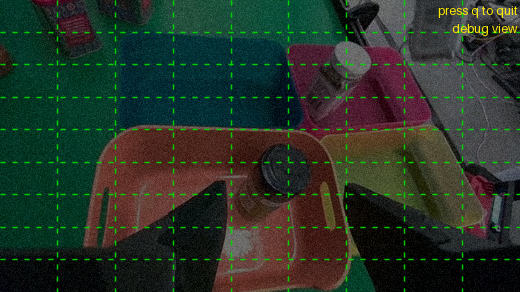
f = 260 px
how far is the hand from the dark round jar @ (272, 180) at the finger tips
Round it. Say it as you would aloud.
Ten centimetres.
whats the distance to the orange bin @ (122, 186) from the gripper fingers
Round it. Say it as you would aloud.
Nineteen centimetres.
